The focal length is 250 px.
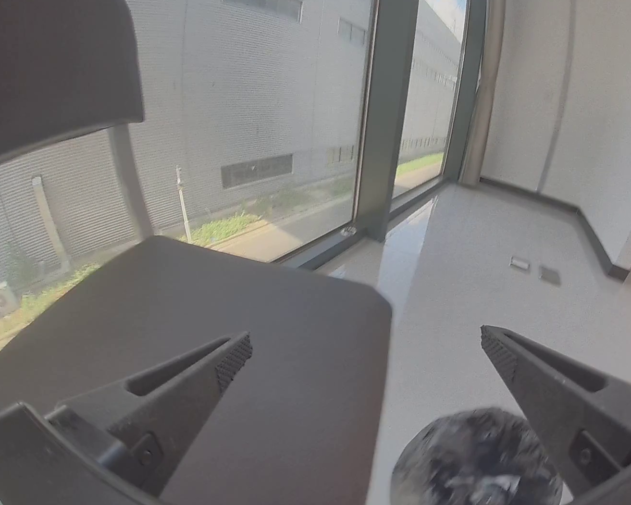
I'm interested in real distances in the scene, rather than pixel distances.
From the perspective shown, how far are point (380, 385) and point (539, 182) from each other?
2653 mm

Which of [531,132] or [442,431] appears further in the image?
[531,132]

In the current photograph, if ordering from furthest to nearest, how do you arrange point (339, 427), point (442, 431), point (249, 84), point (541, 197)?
point (541, 197)
point (249, 84)
point (442, 431)
point (339, 427)

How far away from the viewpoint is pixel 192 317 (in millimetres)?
233

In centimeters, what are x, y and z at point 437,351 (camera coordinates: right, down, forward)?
(35.1, 30.8, 67.2)

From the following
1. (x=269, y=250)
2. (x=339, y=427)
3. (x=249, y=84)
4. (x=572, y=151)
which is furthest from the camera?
(x=572, y=151)

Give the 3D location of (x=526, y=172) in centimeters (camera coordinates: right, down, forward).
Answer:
(200.0, -70.1, 174.6)

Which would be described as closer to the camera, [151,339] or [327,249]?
[151,339]

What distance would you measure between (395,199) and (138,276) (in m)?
1.469

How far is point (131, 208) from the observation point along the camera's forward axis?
33.7cm

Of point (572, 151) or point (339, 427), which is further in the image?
point (572, 151)

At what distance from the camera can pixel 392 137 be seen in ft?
2.909

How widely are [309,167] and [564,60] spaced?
8.172 feet

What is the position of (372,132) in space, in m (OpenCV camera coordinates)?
(0.228, -0.497, 0.933)

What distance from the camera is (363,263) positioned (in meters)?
1.040

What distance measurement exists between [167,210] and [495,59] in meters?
2.467

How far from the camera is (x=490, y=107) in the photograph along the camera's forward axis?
1.568 meters

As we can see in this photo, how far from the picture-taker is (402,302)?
2.777 feet

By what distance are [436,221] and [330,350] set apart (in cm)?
139.6

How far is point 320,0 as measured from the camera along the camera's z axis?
533 millimetres

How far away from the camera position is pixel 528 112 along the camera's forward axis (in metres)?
1.484

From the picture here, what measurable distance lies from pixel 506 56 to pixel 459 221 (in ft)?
5.674

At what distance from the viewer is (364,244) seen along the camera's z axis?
1158 mm
